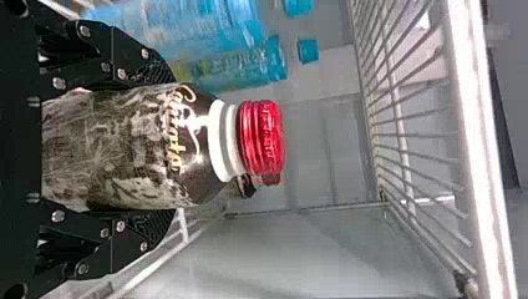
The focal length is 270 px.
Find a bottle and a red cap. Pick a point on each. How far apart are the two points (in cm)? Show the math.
Bottle: pixel (147, 146), depth ≈ 11.6 cm
Red cap: pixel (259, 115), depth ≈ 13.2 cm
Offset across the image ≈ 5.0 cm
Depth offset = 13.2 - 11.6 = 1.6 cm
Total distance = sqrt(offset across the image^2 + depth offset^2) = sqrt(5.0^2 + 1.6^2) = 5.2 cm
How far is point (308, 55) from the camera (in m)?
0.338
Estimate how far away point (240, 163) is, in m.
0.138
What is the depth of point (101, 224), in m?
0.112
